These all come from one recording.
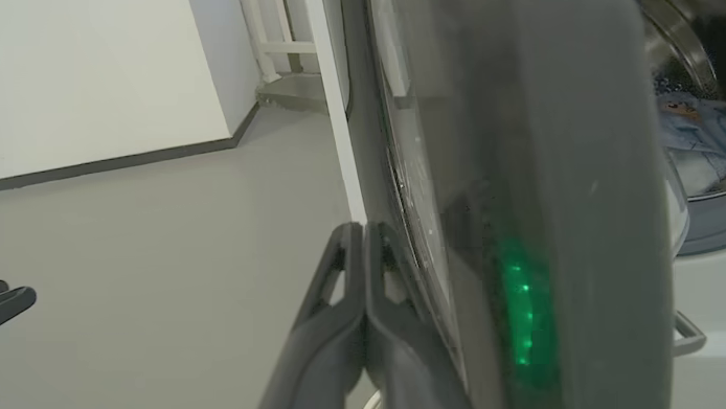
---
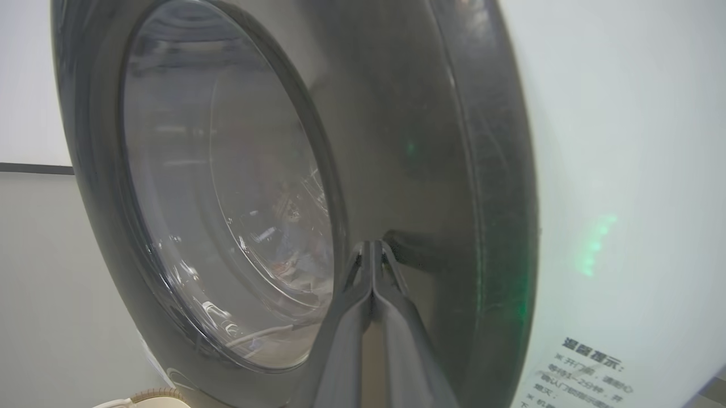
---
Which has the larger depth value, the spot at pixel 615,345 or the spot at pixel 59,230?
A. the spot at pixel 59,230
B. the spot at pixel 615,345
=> A. the spot at pixel 59,230
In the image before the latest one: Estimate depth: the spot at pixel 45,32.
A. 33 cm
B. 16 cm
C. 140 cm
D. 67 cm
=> C. 140 cm
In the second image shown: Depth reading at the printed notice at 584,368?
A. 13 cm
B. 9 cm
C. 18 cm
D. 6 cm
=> B. 9 cm
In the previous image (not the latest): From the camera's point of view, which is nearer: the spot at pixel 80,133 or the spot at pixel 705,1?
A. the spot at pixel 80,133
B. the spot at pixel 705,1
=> B. the spot at pixel 705,1
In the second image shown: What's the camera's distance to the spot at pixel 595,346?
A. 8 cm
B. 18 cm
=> A. 8 cm
